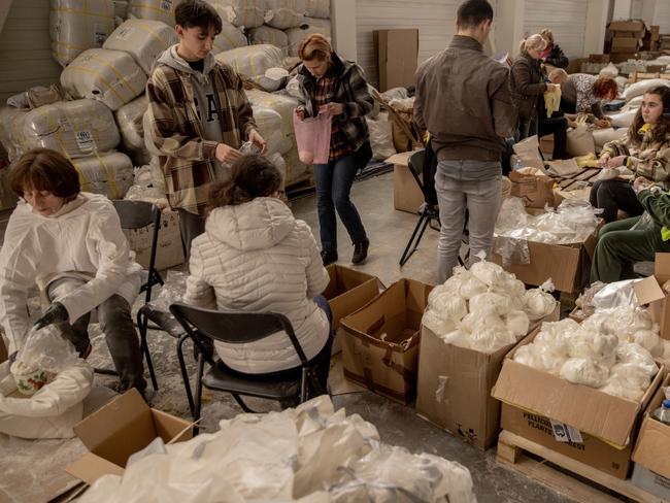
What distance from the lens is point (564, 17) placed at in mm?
11859

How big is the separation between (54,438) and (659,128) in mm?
3383

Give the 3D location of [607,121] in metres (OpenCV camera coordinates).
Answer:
(3.11, -1.49, 6.21)

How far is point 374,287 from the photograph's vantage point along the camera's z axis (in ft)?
9.14

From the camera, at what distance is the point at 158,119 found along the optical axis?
2.53 m

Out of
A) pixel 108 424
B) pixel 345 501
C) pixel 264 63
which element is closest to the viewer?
pixel 345 501

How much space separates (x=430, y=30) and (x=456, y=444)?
8118mm

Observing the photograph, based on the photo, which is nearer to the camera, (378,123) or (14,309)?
(14,309)

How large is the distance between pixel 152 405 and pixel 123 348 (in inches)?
12.7

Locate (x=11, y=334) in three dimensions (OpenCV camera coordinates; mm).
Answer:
(-1275, 327, 2150)

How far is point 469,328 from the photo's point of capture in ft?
6.84

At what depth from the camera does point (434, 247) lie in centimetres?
403

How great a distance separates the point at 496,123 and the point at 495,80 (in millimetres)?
194

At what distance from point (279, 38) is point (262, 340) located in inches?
195

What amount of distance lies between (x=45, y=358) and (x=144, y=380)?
1.67ft

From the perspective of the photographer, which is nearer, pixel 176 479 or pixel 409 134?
pixel 176 479

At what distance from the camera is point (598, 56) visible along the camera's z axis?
11.3 metres

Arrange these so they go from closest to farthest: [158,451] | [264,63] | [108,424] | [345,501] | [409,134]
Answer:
[345,501]
[158,451]
[108,424]
[264,63]
[409,134]

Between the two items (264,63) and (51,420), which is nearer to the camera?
(51,420)

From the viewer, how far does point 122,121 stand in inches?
188

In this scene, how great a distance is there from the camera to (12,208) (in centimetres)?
524

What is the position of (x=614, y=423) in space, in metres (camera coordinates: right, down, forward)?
(0.86, 0.53, 1.67)

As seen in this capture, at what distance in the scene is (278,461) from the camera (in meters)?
1.09
